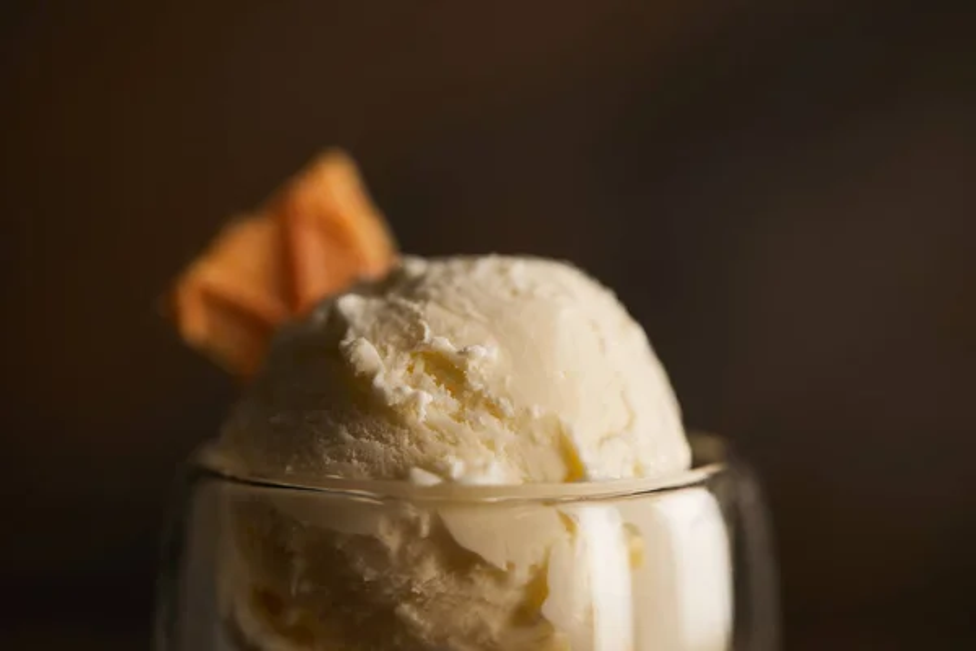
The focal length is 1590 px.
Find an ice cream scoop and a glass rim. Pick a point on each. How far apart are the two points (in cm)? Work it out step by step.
Ice cream scoop: at (462, 383), depth ≈ 19.1 cm
Glass rim: at (482, 492), depth ≈ 17.7 cm
Gap in the image plane ≈ 1.2 cm
Depth gap = 19.1 − 17.7 = 1.4 cm
Total distance = √(gap in the image plane² + depth gap²) = √(1.2² + 1.4²) = 1.8 cm
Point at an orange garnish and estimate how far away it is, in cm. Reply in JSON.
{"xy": [282, 264], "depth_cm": 23.3}
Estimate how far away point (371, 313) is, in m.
0.199
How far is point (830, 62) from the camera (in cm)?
29.3
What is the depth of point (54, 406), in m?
0.299
